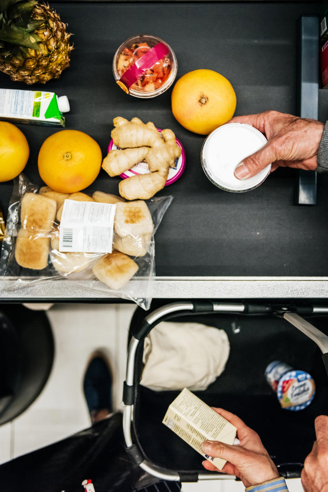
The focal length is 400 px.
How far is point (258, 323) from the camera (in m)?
0.830
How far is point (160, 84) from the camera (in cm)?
66.5
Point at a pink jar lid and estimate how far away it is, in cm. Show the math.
Pixel: (145, 168)
Opposite edges: (107, 152), (185, 166)
Span in the image = sqrt((185 - 107)**2 + (166 - 152)**2) = 79 px
True span ~ 13.3 cm
Depth = focal length * true span / span in the image = 400 * 13.3 / 79 = 67.3 cm
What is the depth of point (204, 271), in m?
0.690
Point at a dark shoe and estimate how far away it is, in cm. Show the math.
Pixel: (98, 387)
Opposite edges: (98, 351), (99, 420)
Span in the image = sqrt((99 - 98)**2 + (420 - 351)**2) = 69 px
True span ~ 17.2 cm
Depth = focal length * true span / span in the image = 400 * 17.2 / 69 = 99.7 cm
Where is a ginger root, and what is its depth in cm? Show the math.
Pixel: (137, 152)
Opposite edges: (138, 118), (142, 199)
Span in the image = sqrt((142 - 138)**2 + (199 - 118)**2) = 81 px
True span ~ 13.1 cm
Depth = focal length * true span / span in the image = 400 * 13.1 / 81 = 64.7 cm
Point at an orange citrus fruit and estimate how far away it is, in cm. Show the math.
Pixel: (203, 101)
Opposite edges: (172, 110), (234, 91)
Span in the image = sqrt((234 - 172)**2 + (110 - 91)**2) = 65 px
True span ~ 10.1 cm
Depth = focal length * true span / span in the image = 400 * 10.1 / 65 = 62.2 cm
